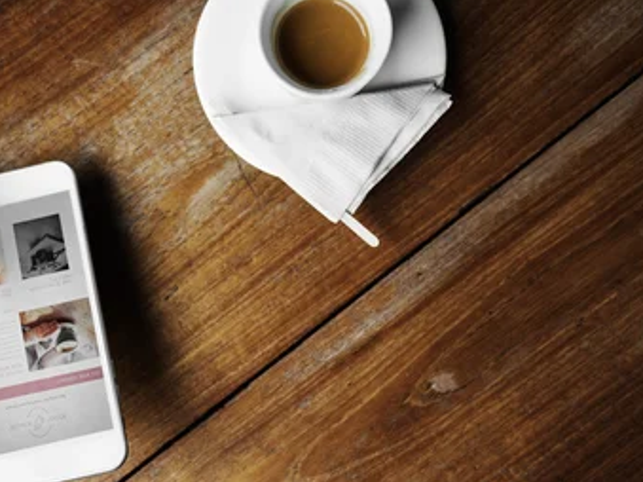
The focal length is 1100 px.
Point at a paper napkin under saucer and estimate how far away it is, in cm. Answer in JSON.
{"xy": [340, 141], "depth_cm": 55.3}
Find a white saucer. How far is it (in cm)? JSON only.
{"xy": [243, 6], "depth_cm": 56.5}
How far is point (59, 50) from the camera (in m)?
0.577
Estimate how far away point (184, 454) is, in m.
0.572
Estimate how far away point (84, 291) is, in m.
0.566
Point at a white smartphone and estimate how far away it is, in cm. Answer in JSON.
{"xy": [27, 333], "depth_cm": 56.7}
